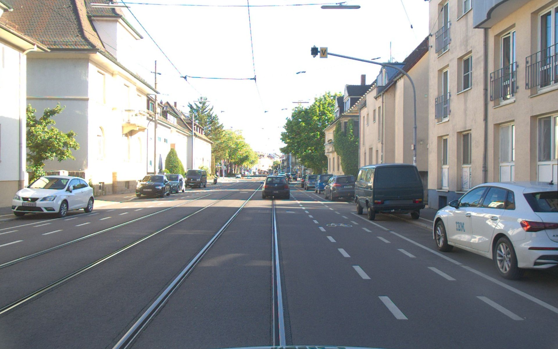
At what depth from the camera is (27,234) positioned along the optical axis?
1208 centimetres

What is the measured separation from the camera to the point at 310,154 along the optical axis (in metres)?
63.6

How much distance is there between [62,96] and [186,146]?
1705 inches

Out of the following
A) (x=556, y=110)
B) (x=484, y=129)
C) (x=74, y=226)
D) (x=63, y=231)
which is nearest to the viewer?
(x=556, y=110)

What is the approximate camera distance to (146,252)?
927 centimetres

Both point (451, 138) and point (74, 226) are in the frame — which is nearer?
point (74, 226)

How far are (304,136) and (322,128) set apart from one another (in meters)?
2.64

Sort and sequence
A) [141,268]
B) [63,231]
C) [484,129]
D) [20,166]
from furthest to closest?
[20,166], [484,129], [63,231], [141,268]

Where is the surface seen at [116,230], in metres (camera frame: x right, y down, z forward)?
(-4.54, 1.52, 12.74)

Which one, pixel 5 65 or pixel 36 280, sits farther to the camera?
pixel 5 65

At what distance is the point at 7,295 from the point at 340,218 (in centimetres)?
1268

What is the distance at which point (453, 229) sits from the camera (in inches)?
364

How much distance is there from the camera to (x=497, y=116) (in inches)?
589

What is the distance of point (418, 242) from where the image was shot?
37.3 feet

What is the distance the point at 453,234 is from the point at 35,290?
24.2 feet

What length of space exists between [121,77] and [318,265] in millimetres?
29576

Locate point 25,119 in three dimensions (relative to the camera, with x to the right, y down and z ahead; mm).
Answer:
(-11652, -2253, 21191)

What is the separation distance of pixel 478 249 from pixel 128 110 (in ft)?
105

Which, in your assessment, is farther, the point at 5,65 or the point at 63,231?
the point at 5,65

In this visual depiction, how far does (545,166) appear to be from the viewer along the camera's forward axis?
12.7m

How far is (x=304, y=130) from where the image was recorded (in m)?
63.2

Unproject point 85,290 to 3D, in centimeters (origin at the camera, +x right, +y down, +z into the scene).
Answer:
(-262, 149, 621)

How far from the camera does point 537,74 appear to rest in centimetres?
1273
